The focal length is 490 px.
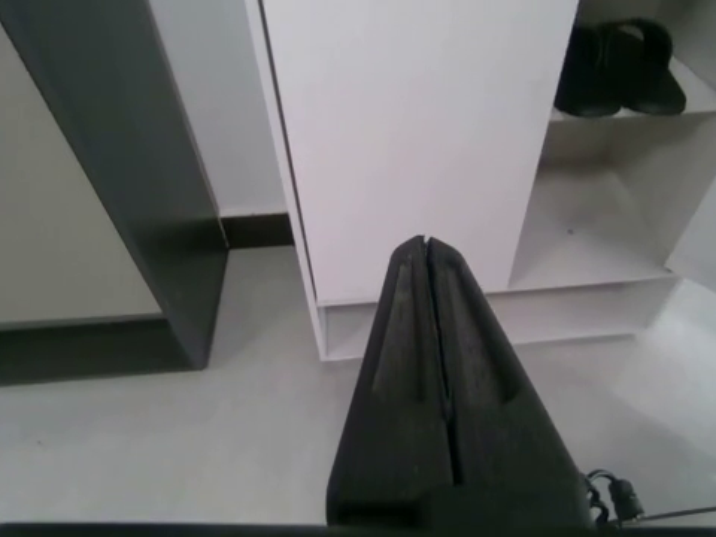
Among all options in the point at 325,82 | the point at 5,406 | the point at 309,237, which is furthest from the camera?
the point at 5,406

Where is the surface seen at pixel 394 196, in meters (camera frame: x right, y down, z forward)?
(0.036, -0.071, 0.482)

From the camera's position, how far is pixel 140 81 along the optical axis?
0.56 metres

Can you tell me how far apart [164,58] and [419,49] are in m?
0.40

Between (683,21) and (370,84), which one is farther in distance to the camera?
(683,21)

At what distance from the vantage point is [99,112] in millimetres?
469

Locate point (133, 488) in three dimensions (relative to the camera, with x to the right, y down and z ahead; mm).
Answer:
(-271, 266, 598)

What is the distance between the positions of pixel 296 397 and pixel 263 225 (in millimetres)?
307

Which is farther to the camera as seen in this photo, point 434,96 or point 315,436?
point 315,436

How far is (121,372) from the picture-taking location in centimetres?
67.8

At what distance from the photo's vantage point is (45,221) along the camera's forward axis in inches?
19.27

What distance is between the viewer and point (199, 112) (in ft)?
2.25

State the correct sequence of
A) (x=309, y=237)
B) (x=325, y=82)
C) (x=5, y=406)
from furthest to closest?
(x=5, y=406), (x=309, y=237), (x=325, y=82)

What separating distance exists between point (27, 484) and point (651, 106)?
832 mm

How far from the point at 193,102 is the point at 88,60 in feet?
0.74

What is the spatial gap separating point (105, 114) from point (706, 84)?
0.63 meters

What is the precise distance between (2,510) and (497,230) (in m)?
0.66

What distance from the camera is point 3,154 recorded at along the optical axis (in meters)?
0.44

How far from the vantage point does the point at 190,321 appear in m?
0.65

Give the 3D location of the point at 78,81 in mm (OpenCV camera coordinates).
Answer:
(-242, -162, 436)

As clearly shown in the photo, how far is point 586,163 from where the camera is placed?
731mm

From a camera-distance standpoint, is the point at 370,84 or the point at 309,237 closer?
the point at 370,84

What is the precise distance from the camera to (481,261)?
554mm
